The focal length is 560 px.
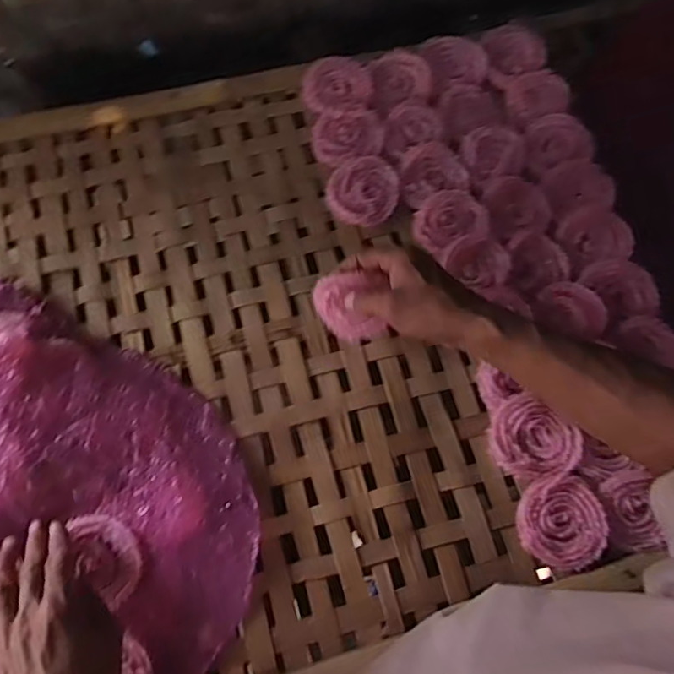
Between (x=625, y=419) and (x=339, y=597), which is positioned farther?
(x=339, y=597)

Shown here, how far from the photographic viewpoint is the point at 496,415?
52.1cm

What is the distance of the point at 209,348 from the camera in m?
0.539

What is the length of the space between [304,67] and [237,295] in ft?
0.903

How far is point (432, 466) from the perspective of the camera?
0.514m

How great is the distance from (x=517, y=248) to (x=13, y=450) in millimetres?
497

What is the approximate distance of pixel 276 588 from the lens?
47.8 centimetres

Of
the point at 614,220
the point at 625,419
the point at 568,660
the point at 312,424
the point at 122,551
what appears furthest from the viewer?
the point at 614,220

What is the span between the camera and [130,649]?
44.1 centimetres

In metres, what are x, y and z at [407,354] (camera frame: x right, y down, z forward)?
(0.069, 0.017, 0.547)

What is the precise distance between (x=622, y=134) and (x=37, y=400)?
111.1 cm

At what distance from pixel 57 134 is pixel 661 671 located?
0.662 meters

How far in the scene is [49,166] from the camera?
0.579 metres

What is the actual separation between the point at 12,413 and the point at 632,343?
56.8 centimetres

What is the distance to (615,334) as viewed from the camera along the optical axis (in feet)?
1.782

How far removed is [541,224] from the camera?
581mm

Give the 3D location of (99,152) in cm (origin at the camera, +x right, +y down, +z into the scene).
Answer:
(-24.9, -19.3, 58.9)

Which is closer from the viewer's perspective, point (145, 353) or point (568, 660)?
point (568, 660)

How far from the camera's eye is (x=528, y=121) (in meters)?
0.618

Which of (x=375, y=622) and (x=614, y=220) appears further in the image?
(x=614, y=220)

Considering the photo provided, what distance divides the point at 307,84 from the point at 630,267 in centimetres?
38.9

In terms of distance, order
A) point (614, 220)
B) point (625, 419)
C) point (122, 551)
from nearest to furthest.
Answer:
point (625, 419) → point (122, 551) → point (614, 220)

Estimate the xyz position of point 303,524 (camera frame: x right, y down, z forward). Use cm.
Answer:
(-3.0, 16.6, 49.5)
